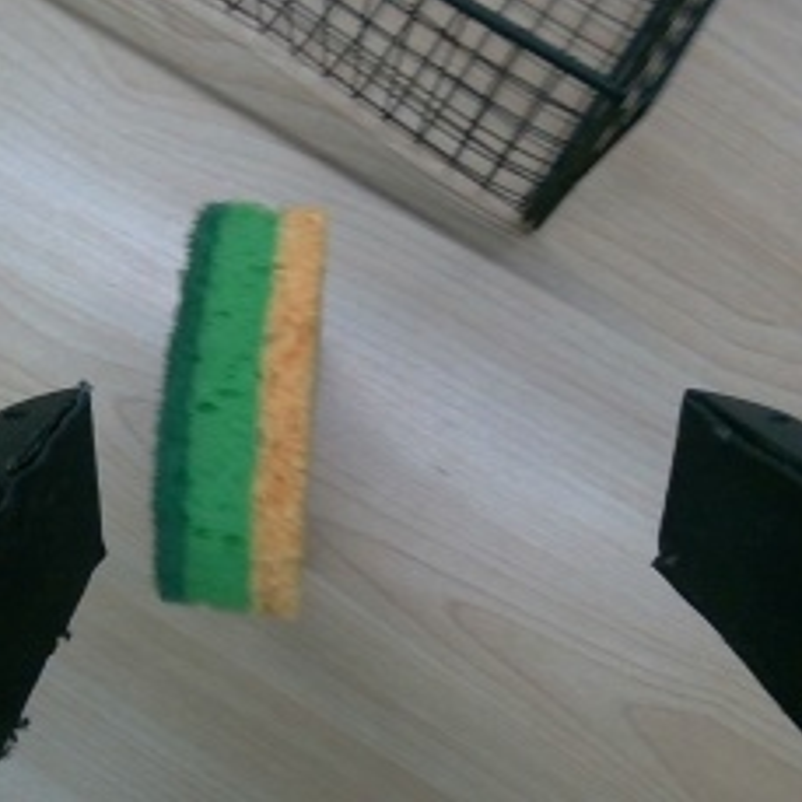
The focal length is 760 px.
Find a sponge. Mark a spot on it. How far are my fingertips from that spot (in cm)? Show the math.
Where the fingertips would meet: pixel (374, 425), depth ~ 11.2 cm
Sponge: pixel (246, 337), depth ~ 13.6 cm
Ahead = object depth - fingertip depth = 13.6 - 11.2 = 2.4 cm
Right of the fingertips ~ -2.1 cm
Down from the fingertips ~ -1.4 cm
Total distance = sqrt(ahead**2 + right**2 + down**2) = sqrt(2.4**2 + (-2.1)**2 + (-1.4)**2) = 3.5 cm
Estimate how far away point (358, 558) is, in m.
0.23
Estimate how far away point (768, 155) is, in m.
0.25
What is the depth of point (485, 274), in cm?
24.5
